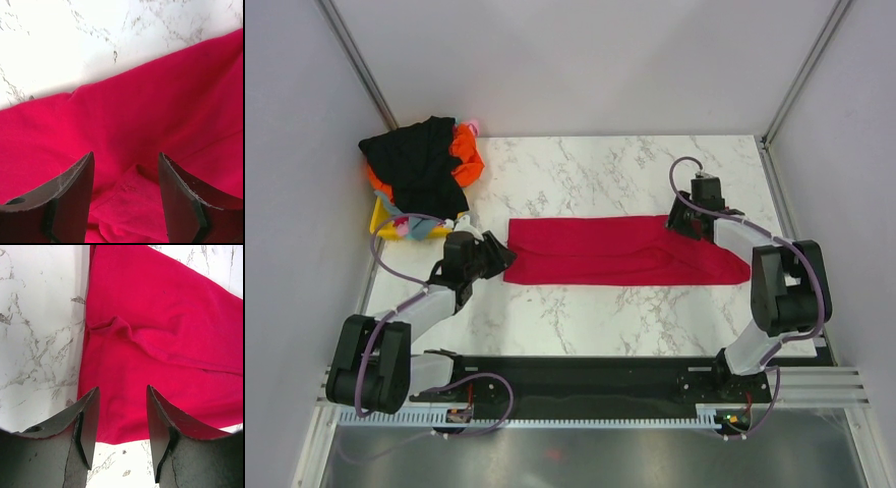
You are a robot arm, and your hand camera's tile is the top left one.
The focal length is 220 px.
Operator: How far is the red cloth located at (129, 195) from where the picture was taken?
Robot: ~7.2 inches
Operator: Estimate how far the red cloth located at (129, 195) sits to the left or right of the gripper tips.
Robot: right 0.1 inches
